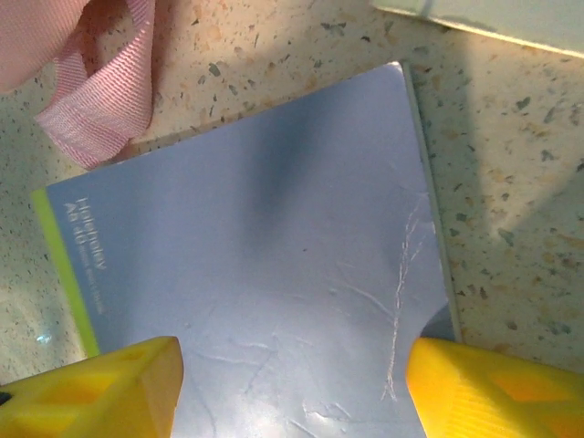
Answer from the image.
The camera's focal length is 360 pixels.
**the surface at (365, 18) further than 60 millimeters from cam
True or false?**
true

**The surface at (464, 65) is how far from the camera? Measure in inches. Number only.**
2.9

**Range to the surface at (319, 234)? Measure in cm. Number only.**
9.8

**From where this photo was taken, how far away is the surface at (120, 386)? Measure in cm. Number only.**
6.6

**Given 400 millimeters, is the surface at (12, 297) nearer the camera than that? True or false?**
true

